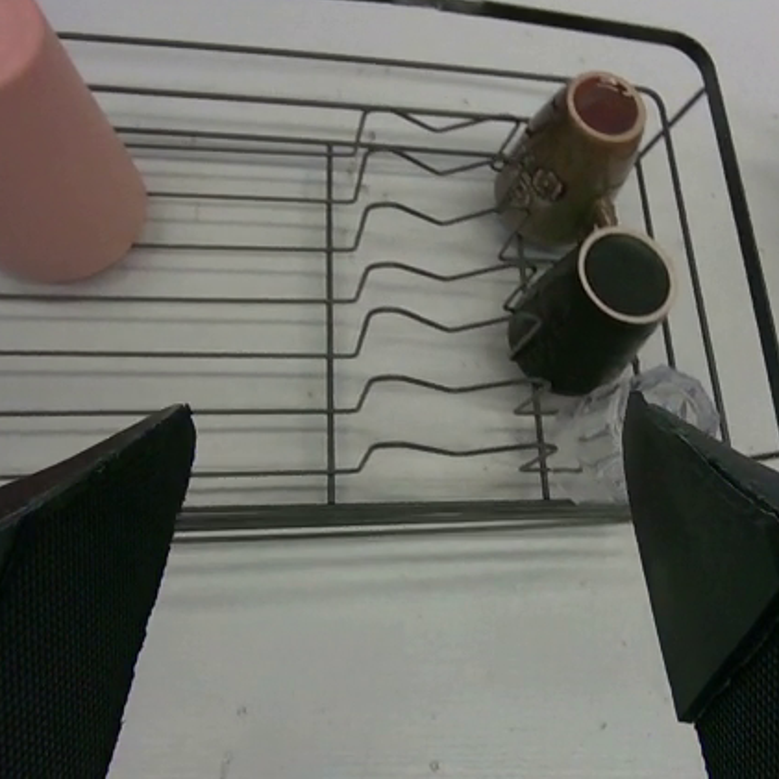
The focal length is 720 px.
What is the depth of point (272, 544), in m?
0.355
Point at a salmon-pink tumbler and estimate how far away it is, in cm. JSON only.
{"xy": [0, 124], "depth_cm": 26.1}
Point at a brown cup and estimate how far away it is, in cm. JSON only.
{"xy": [574, 148], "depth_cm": 35.2}
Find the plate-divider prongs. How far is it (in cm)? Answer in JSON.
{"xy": [443, 276], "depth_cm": 42.6}
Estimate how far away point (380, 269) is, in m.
0.421
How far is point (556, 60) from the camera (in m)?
0.505
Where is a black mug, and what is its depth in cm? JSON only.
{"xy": [593, 309], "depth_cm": 32.1}
